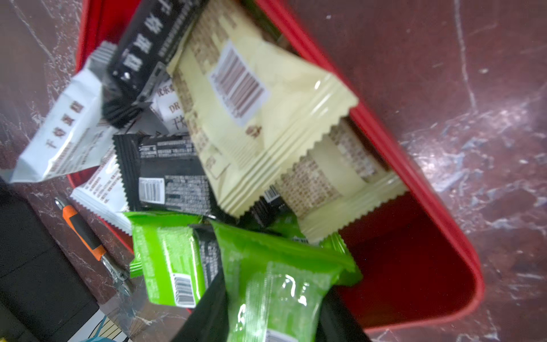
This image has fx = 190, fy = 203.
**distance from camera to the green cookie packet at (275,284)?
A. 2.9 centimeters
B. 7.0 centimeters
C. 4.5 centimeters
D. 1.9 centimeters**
B

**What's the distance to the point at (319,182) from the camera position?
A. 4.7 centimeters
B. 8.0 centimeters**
B

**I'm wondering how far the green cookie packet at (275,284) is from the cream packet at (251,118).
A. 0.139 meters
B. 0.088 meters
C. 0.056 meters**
C

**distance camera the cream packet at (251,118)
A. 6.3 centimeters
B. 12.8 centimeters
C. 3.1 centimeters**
A

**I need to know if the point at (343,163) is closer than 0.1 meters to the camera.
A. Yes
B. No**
A

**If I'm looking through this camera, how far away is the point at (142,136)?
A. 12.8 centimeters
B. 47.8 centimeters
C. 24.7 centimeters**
A

